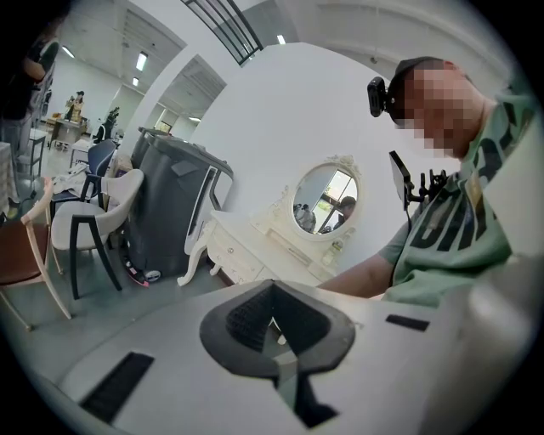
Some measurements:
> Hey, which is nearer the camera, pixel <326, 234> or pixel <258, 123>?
The closer one is pixel <326, 234>.
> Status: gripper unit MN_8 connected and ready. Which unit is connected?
MN_8
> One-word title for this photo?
Workspace
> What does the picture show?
A fisheye view past a dark gripper shows a person in a green T-shirt beside a white vanity with an oval mirror, with chairs and a large grey bin to the left.
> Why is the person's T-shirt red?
The T-shirt isn't red; it's green with dark lettering.
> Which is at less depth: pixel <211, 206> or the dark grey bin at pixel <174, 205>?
The dark grey bin at pixel <174, 205>, by the look of it.
